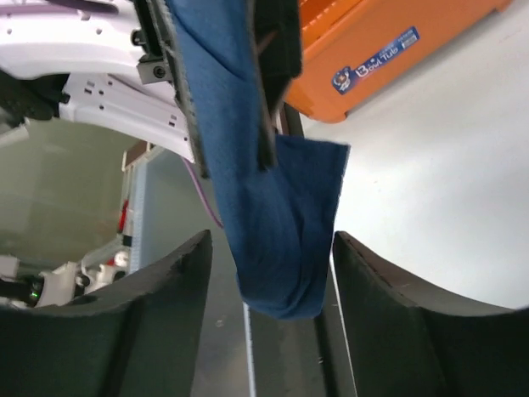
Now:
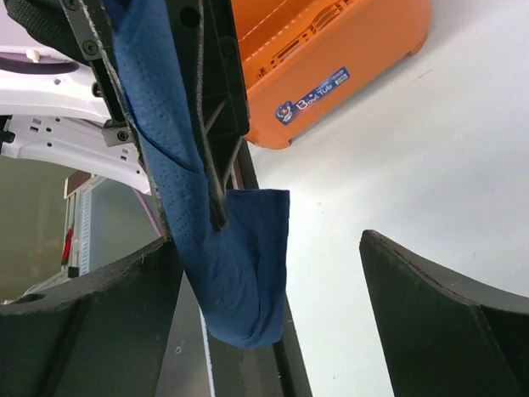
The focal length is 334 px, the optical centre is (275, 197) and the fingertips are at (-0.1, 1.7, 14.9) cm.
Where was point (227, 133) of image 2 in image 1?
[276, 74]
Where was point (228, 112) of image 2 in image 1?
[279, 47]
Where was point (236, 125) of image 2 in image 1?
[287, 64]
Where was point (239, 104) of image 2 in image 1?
[293, 38]
